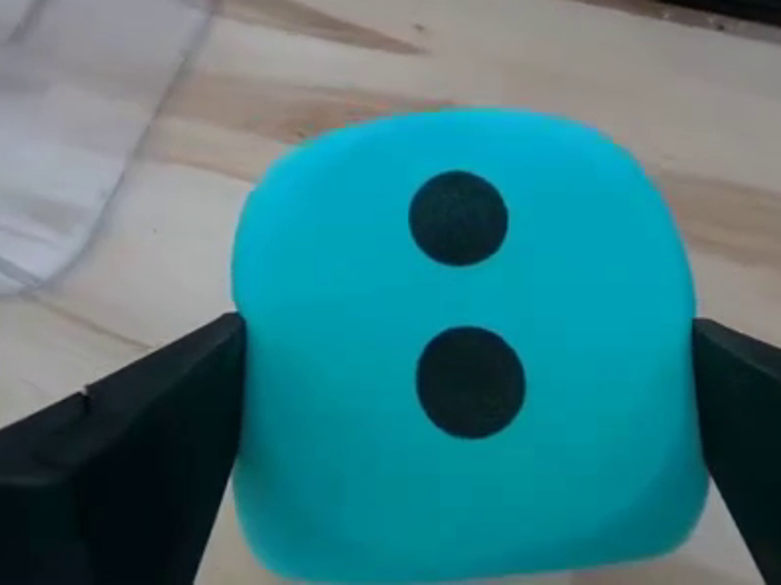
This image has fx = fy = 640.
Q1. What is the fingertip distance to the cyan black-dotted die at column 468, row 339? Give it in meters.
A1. 0.007 meters.

